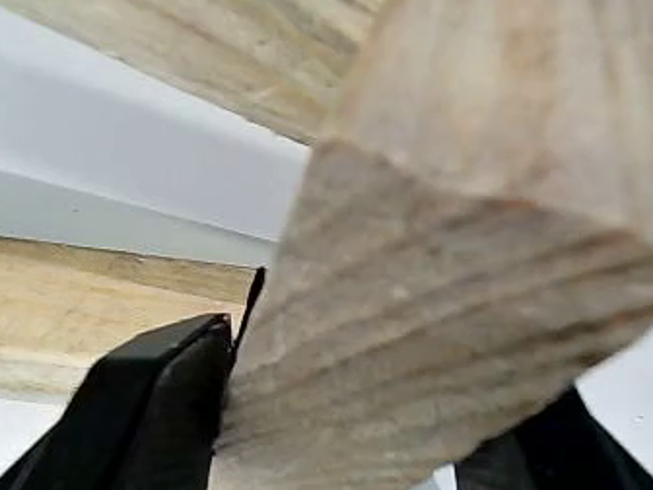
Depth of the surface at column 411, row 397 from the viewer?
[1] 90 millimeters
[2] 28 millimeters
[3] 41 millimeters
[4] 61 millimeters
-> 4
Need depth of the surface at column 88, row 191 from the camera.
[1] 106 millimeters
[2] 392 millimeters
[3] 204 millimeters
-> 3
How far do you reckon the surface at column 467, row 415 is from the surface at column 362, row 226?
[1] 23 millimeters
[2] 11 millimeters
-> 1
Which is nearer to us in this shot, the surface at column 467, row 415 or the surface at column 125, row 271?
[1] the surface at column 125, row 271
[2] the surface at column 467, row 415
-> 2
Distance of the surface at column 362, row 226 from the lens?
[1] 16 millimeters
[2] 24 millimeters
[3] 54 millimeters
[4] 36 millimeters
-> 3
